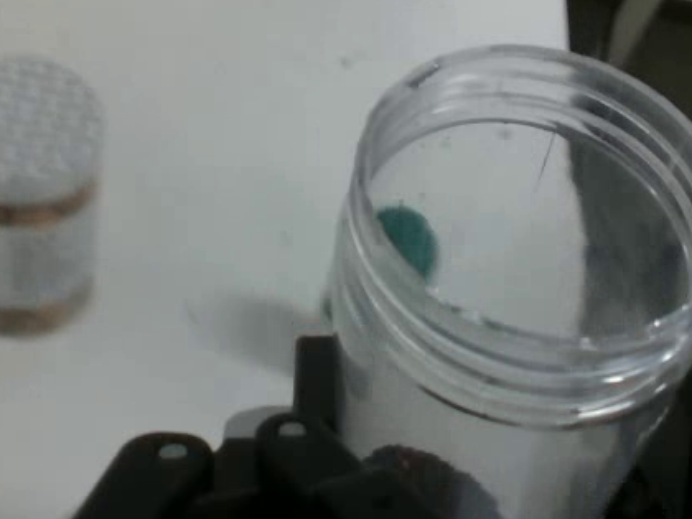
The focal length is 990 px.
Can you tell how far pixel (201, 509) is from the camera? Reply in plain English. Answer: That's 134 mm.
Can you tell how far pixel (88, 518) is from the camera? Reply in plain English. Answer: That's 120 mm.
Can you tell how far pixel (76, 56) is from the camera? Reply in plain English. Answer: That's 556 mm.
